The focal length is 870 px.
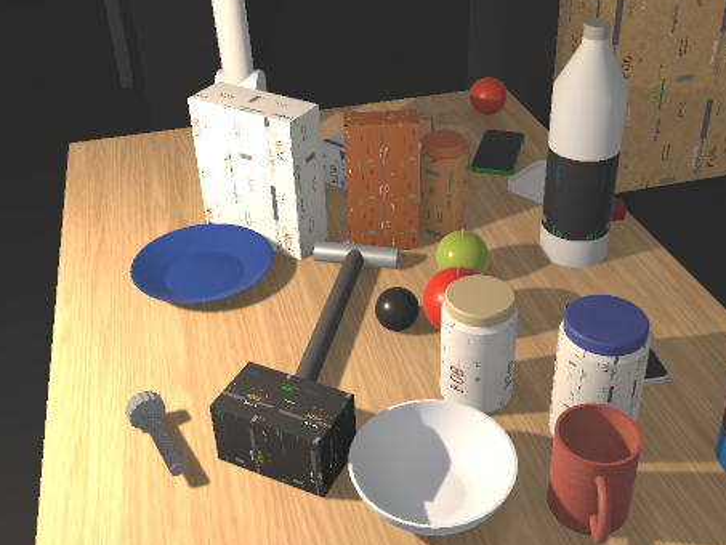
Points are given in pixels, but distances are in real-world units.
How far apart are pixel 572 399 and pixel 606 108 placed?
36.4cm

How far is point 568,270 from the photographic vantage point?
1119 mm

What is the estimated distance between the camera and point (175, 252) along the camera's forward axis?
116.8 centimetres

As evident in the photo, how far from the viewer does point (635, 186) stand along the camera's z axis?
260.7cm

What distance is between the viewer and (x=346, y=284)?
1070 millimetres

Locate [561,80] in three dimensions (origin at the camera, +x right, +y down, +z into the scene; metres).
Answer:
(0.235, -0.226, 1.013)

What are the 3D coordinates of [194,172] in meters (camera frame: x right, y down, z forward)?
(-0.266, -0.159, 1.371)

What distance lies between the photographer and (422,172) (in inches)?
45.35

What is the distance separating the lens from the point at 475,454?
33.36 inches

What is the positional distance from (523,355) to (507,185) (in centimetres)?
39.1

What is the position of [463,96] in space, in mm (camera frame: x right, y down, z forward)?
(185, -322, 1575)

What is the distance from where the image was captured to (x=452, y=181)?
1.14m

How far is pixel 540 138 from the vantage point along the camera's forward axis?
56.18 inches

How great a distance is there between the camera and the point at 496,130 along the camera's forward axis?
1.44 meters

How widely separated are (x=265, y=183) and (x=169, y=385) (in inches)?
11.64

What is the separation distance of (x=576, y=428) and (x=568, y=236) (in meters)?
0.35

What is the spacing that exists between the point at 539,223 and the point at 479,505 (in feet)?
1.69
